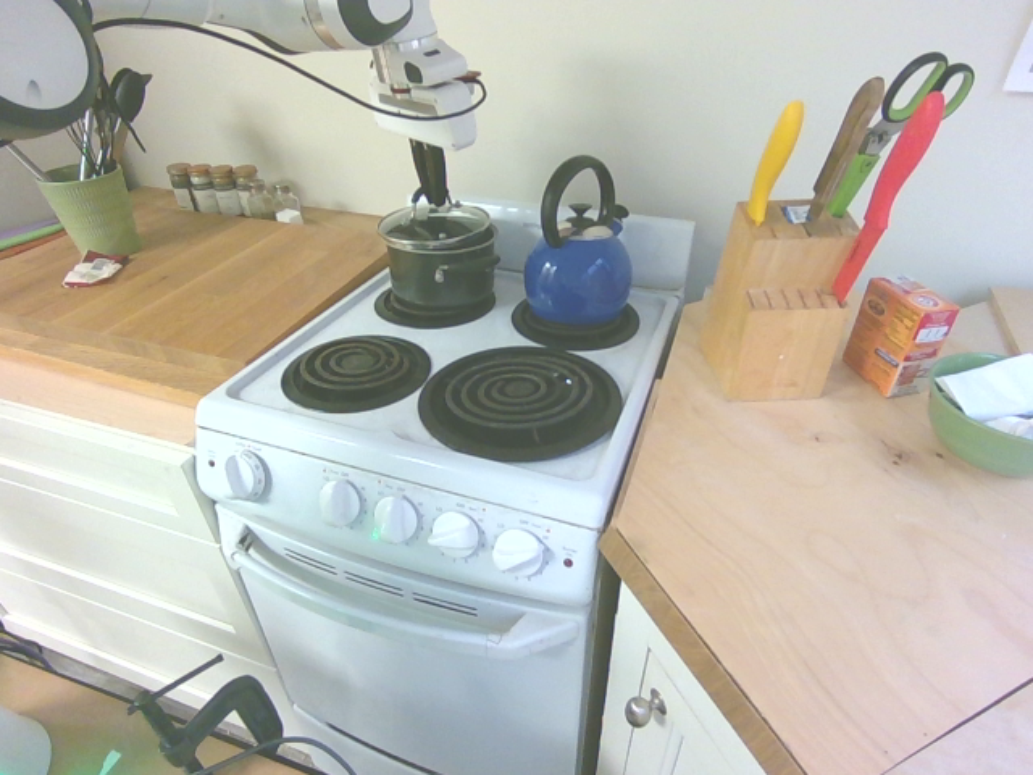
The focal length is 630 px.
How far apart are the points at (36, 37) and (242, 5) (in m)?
0.360
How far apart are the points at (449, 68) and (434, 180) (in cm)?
16.2
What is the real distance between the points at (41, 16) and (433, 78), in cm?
43.7
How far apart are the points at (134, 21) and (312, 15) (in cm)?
21.8
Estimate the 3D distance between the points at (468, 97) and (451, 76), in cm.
3.1
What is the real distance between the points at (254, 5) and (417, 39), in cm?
17.9
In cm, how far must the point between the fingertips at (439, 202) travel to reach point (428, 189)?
2.5
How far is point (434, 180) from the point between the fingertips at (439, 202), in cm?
4.3
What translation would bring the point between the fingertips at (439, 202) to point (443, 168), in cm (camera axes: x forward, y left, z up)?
-3.9, -0.9, 3.6
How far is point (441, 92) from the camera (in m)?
0.751
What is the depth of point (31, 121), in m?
0.387
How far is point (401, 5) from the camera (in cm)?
69.1
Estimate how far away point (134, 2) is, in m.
0.477
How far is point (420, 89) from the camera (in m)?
0.764
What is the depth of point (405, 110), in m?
0.830
